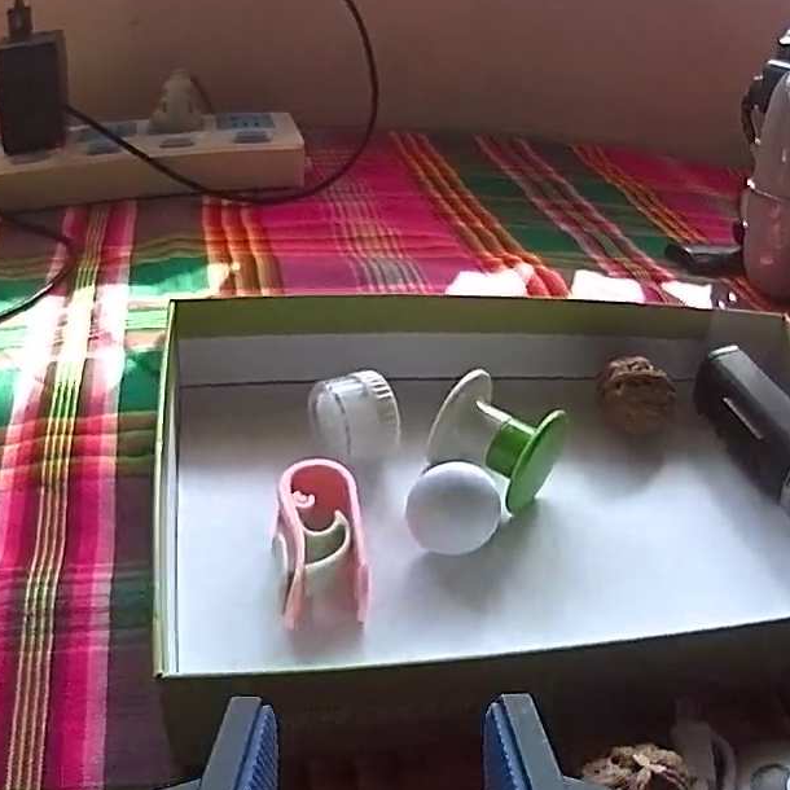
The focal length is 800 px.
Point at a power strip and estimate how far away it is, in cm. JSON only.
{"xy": [236, 153], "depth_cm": 39.7}
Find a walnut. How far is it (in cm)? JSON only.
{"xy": [639, 399], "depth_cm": 25.9}
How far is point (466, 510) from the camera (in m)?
0.214
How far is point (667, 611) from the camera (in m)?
0.217
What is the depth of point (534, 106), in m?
0.531
